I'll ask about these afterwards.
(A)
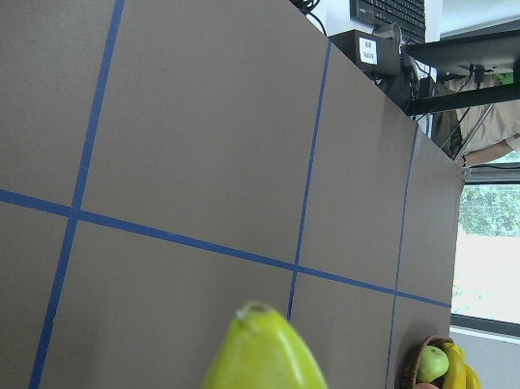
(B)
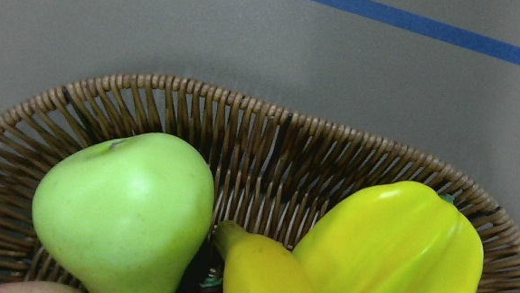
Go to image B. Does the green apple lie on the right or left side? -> left
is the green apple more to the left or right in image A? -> right
